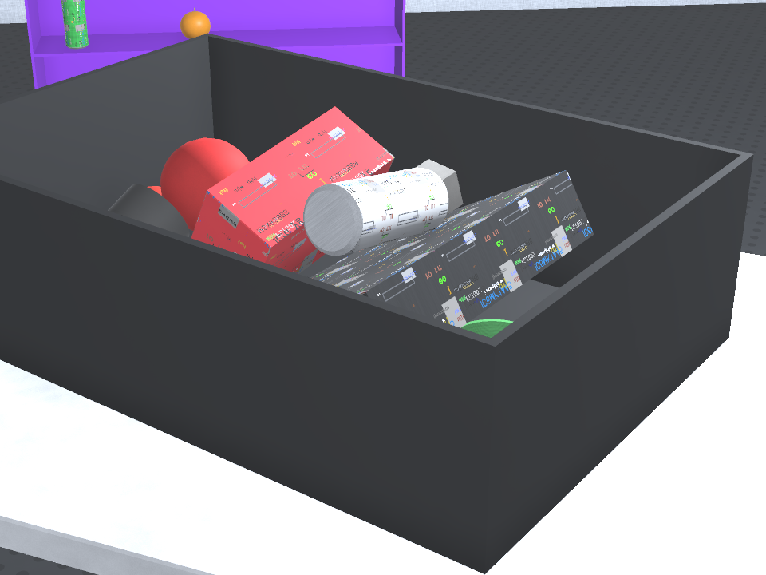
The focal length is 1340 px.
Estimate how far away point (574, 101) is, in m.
3.731
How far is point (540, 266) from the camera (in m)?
1.035
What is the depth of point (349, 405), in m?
0.891
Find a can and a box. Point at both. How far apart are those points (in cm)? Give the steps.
Can: pixel (374, 210), depth ≈ 98.3 cm
Box: pixel (282, 188), depth ≈ 104.5 cm
Gap in the image plane ≈ 7.5 cm
Depth gap = 104.5 − 98.3 = 6.2 cm
Straight-line distance = √(gap in the image plane² + depth gap²) = √(7.5² + 6.2²) = 9.7 cm
